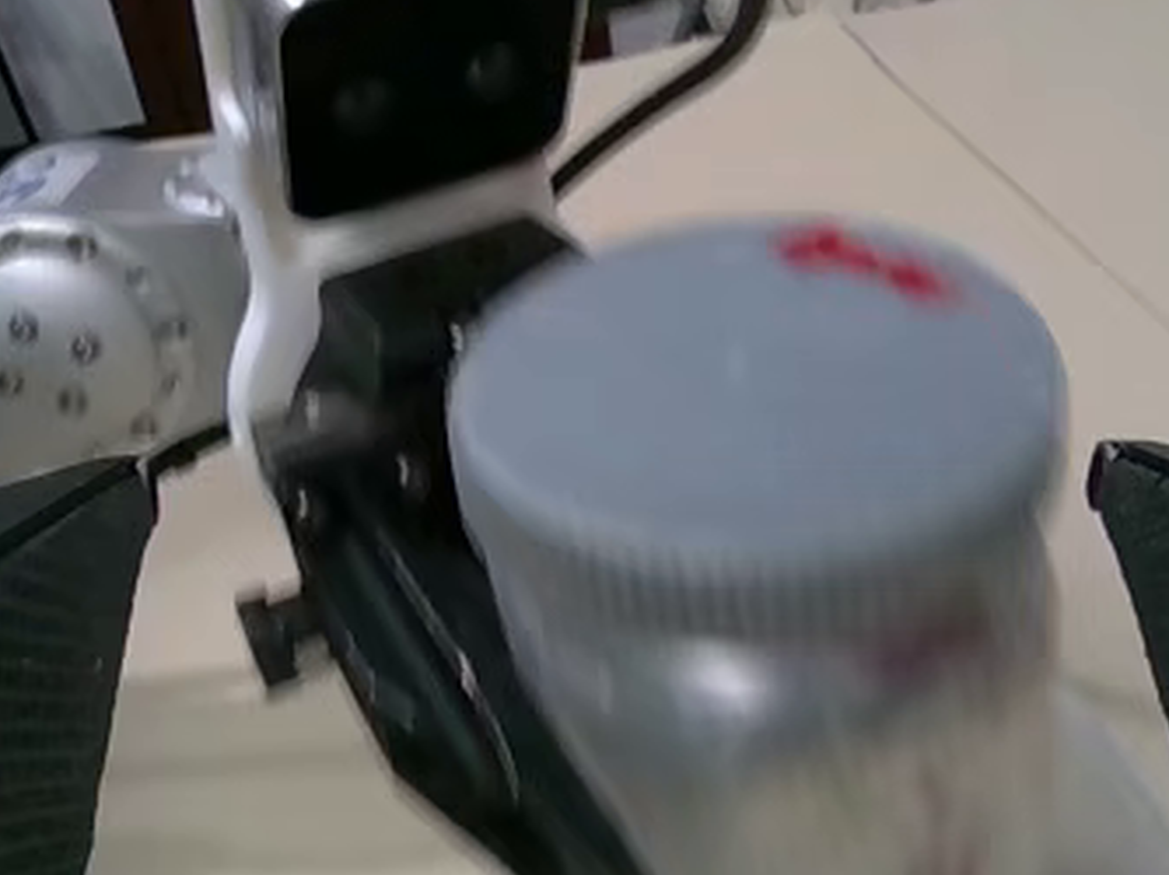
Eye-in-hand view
Operator: Width across the grey lid, please. [metres]
Robot: about 0.050 metres
Operator: camera to the grey lid distance pls
[metres]
Robot: about 0.113 metres
